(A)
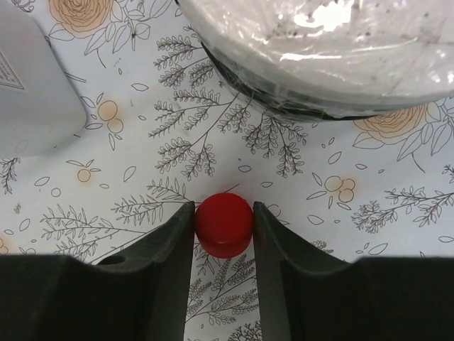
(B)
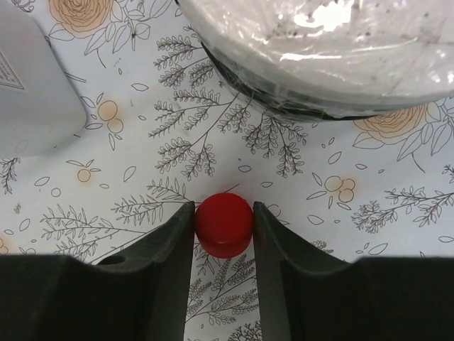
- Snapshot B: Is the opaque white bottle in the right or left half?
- Left.
